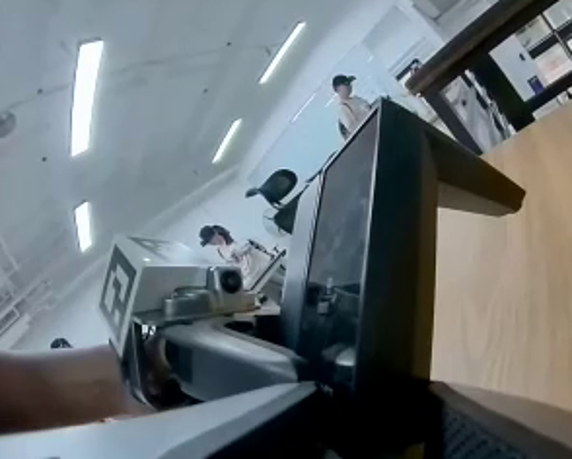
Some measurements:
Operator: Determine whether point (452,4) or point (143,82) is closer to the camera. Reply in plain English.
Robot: Should be point (143,82).
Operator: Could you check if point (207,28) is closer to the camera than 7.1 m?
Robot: yes
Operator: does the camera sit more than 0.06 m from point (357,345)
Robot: yes
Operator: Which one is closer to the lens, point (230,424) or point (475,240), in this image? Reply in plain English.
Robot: Point (230,424).
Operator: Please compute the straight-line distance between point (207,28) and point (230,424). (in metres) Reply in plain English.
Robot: Straight line: 4.45 m.
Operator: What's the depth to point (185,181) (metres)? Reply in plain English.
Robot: The camera is 5.78 m from point (185,181).
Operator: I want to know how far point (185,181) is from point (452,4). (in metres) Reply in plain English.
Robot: 6.10 m or so.
